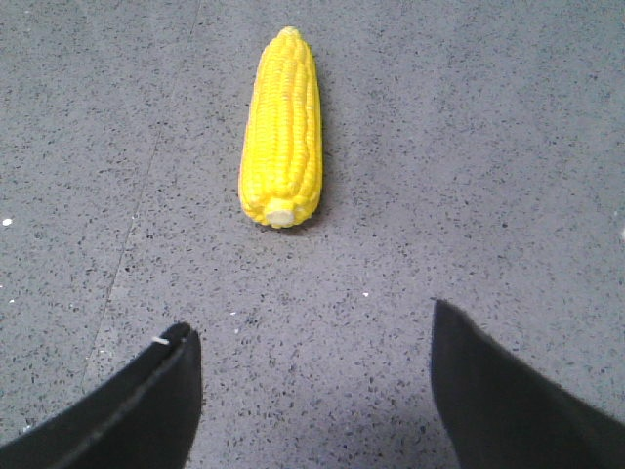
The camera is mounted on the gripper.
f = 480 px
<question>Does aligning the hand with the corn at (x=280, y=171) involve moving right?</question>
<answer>No</answer>
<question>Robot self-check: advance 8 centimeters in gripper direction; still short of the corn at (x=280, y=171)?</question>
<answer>Yes</answer>
